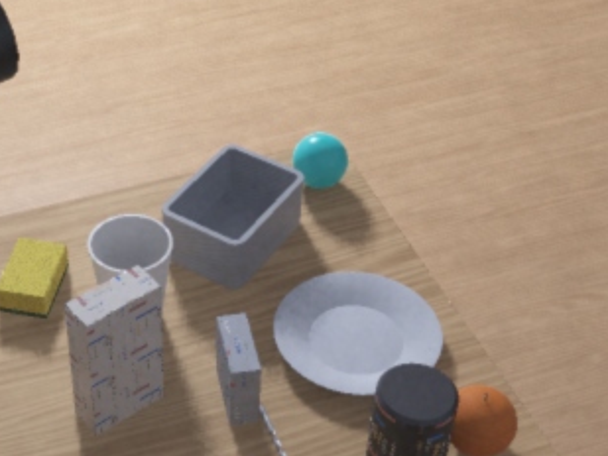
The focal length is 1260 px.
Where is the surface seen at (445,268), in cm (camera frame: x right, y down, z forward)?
(25.1, 7.3, 233.4)

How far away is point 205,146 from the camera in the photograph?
100.53 inches

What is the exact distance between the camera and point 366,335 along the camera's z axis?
1357 millimetres

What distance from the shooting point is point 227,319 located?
1257 millimetres

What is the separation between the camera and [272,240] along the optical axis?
1427mm

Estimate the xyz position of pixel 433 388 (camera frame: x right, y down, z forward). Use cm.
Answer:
(11.6, 14.5, 117.0)

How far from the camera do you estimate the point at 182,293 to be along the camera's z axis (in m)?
1.390

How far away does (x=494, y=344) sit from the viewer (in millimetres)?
2204

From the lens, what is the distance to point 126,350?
3.910ft

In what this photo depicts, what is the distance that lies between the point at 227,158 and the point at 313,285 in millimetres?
197

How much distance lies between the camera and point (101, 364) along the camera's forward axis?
1.176m

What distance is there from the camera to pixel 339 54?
9.228 ft

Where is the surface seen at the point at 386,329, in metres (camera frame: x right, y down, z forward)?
(0.086, 0.108, 1.365)
